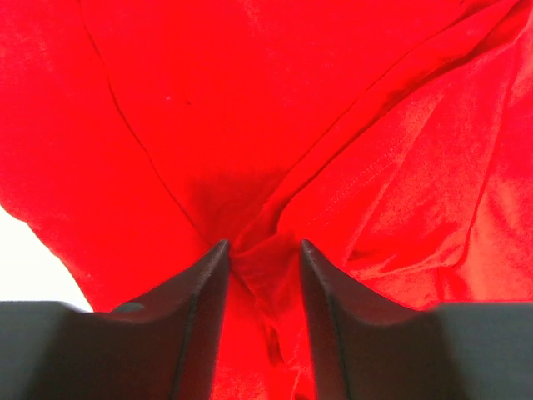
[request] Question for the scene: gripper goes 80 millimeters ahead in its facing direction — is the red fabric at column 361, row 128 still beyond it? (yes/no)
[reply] No.
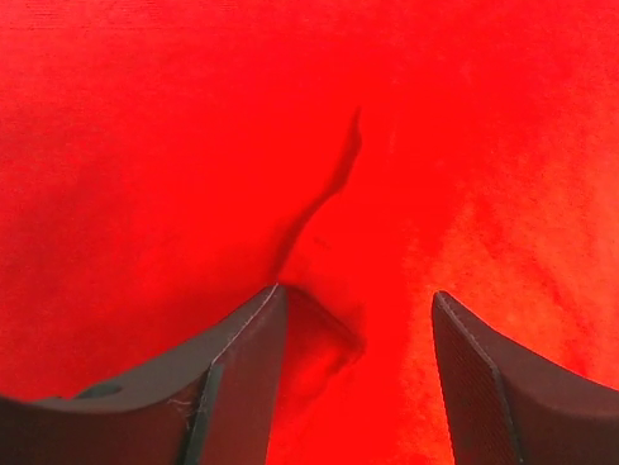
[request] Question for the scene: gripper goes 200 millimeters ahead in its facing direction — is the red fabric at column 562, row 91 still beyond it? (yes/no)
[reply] No.
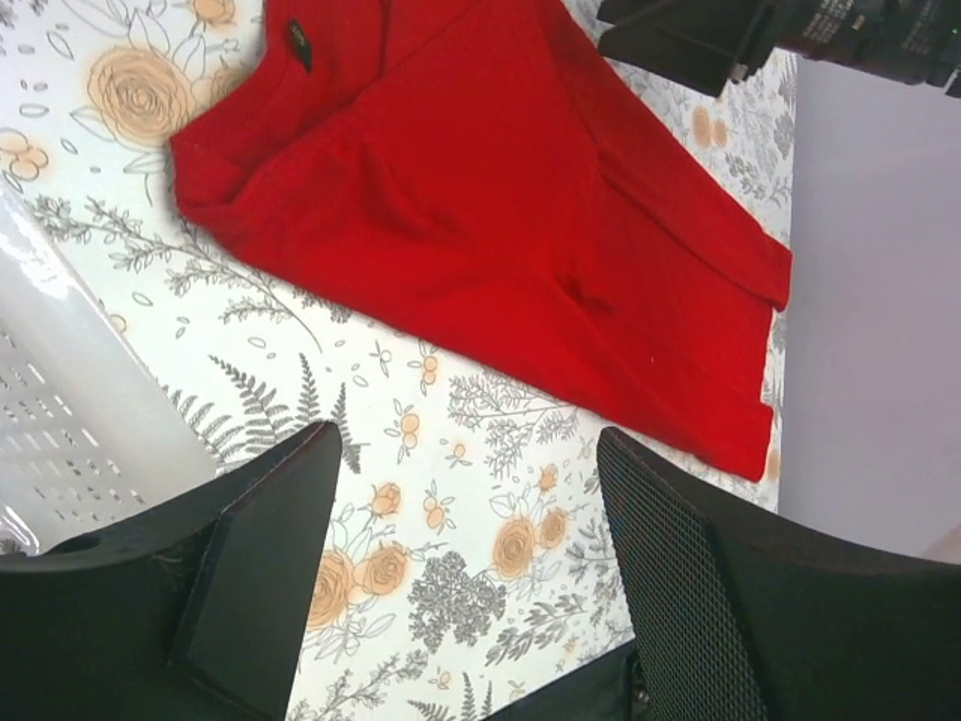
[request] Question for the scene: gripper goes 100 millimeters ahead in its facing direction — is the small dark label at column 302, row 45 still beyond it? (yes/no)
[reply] Yes.
